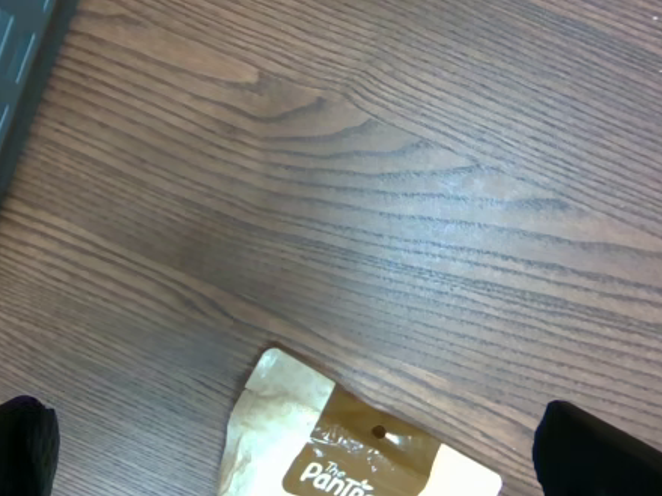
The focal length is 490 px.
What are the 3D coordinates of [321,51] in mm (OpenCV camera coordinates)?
(-6, -107, 268)

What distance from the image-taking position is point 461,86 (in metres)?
0.274

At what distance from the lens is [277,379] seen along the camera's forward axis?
26.7cm

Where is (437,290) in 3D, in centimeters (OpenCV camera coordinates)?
(5.8, 2.4, 28.0)

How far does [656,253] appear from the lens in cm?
28.6

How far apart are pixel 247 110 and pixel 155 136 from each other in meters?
0.053

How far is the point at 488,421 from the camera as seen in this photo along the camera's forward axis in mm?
286

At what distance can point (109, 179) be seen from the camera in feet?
0.868

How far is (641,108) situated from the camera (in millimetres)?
281

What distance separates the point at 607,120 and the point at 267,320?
0.217 m

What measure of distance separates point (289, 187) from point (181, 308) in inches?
3.64

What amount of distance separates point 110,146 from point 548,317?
26.4 cm

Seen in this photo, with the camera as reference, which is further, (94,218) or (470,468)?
(470,468)

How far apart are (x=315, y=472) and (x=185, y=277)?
12.8 cm

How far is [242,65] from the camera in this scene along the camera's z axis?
266 millimetres

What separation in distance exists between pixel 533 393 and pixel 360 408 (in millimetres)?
99

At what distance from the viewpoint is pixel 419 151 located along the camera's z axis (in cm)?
27.5

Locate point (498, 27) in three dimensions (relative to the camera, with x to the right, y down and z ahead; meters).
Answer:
(0.090, -0.119, 0.274)

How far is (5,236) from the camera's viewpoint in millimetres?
263
